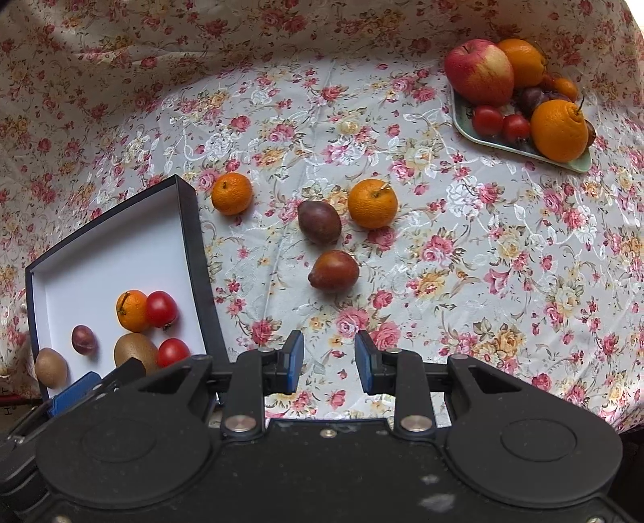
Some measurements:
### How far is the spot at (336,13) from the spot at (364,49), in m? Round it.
0.06

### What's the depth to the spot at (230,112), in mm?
315

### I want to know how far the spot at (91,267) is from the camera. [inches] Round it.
12

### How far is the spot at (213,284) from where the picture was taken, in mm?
276

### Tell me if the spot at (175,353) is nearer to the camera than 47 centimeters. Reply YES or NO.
YES

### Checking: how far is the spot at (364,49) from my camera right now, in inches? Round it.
12

